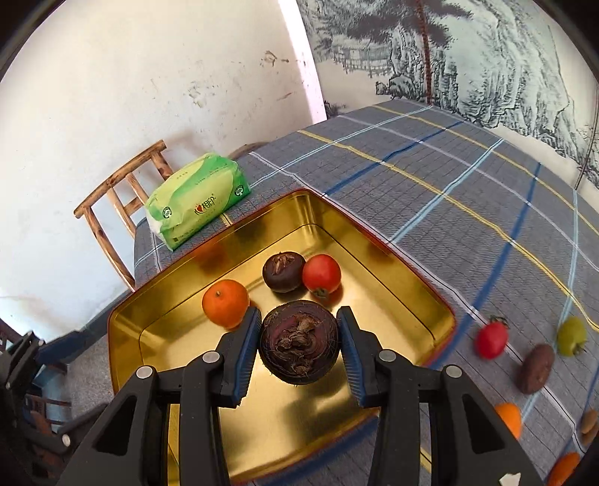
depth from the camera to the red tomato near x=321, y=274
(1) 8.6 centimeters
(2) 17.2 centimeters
(2)

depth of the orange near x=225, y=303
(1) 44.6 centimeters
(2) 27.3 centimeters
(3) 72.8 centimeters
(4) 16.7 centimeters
(4)

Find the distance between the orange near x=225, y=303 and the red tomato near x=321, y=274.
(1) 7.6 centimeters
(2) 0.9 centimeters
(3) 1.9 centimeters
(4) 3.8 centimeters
(1)

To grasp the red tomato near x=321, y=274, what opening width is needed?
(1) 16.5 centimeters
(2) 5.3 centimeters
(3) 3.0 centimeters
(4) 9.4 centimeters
(3)

